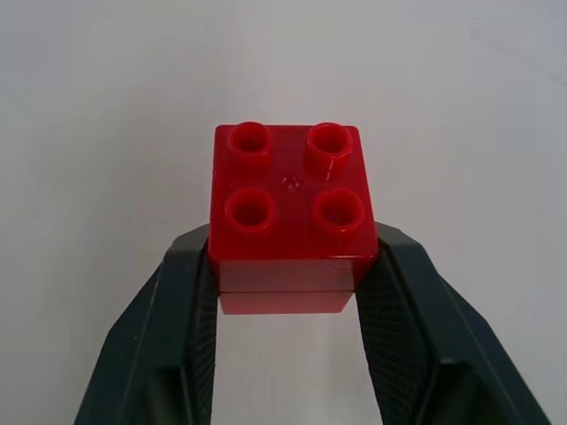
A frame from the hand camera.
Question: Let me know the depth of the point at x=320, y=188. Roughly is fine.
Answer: 8 cm.

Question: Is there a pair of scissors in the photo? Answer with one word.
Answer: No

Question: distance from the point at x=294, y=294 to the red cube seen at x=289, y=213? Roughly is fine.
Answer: 2 cm.

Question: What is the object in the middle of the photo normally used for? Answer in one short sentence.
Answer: It is snapped together with similar pieces to build toy structures.

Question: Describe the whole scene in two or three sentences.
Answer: A red toy building brick with four round hollow studs on top is held between two black gripper fingers. Behind it is a plain, pale grey-white surface with nothing else on it.

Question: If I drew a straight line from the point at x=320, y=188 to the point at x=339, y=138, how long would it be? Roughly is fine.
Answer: 1 cm.

